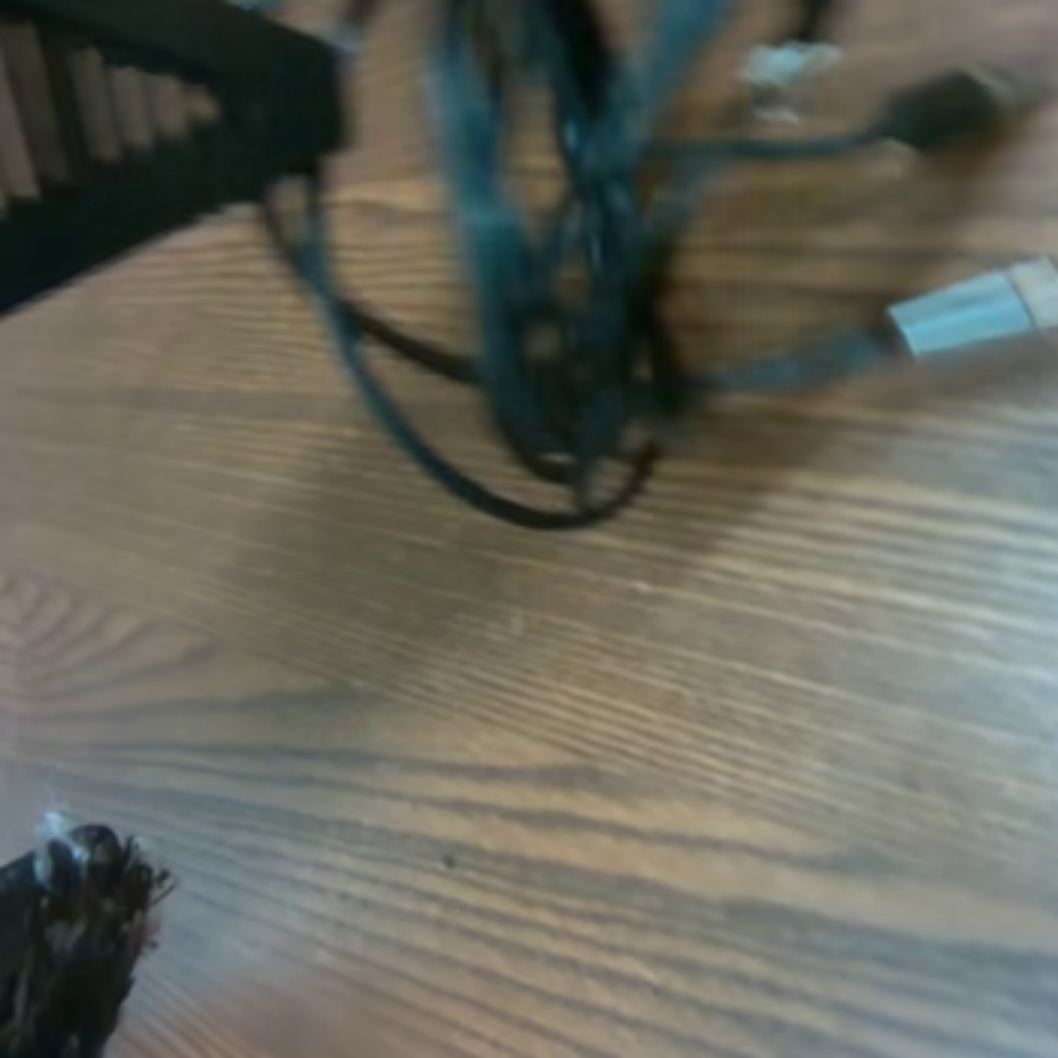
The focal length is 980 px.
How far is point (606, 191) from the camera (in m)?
0.25
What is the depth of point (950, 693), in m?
0.20
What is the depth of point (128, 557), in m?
0.39
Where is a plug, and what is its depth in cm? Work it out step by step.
Location: (950, 110)
Edge pixels: (872, 132), (1034, 85)
Size in the image = √((1034 − 872)² + (132 − 85)²) = 169 px
Real size ≈ 3.4 cm
Depth = focal length × real size ÷ size in the image = 980 × 3.4 ÷ 169 = 19.7 cm
